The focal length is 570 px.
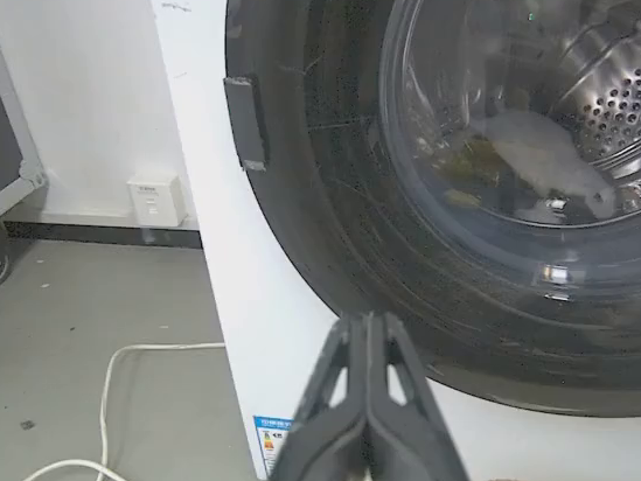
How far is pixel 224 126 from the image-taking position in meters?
0.434

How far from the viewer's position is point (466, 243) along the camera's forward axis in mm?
455

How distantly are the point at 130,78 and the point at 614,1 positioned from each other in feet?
2.963

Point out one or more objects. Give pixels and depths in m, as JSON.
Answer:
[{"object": "door", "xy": [331, 193], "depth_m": 0.419}]

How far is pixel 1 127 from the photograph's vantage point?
1124 millimetres

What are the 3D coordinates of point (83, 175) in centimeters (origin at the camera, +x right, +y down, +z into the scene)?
(-48.1, -12.8, 122.6)

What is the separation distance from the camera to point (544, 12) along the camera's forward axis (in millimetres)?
378

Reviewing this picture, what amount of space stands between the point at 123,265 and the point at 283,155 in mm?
900

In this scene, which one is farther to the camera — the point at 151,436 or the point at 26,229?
the point at 26,229

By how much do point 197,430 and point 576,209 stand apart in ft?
1.926

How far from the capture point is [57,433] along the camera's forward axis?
81.7 centimetres

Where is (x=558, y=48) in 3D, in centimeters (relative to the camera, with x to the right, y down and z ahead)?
(16.2, -13.1, 38.9)

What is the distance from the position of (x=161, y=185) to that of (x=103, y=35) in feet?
0.902

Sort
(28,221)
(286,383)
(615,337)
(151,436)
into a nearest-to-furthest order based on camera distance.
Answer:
1. (615,337)
2. (286,383)
3. (151,436)
4. (28,221)

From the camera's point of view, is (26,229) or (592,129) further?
(26,229)

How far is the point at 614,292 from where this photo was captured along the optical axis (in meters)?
0.411

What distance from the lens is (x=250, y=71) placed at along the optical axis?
382mm

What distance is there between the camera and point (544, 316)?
419 mm
